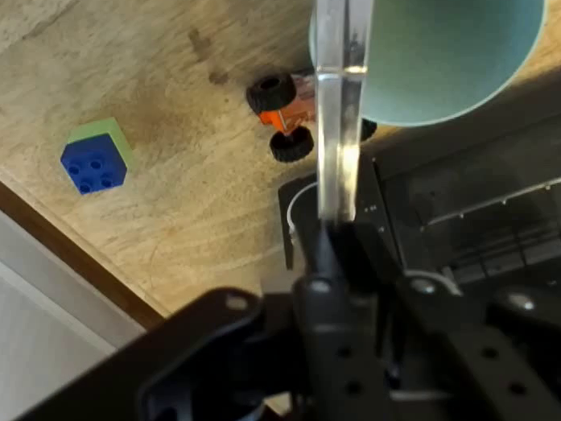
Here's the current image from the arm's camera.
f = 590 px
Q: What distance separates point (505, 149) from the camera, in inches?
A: Looks like 14.5 in.
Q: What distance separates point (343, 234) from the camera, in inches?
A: Looks like 6.5 in.
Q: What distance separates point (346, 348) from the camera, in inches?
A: Looks like 3.9 in.
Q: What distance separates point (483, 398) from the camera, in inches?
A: Looks like 3.5 in.
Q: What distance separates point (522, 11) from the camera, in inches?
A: Looks like 9.5 in.
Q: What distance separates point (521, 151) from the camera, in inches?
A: Looks like 14.3 in.
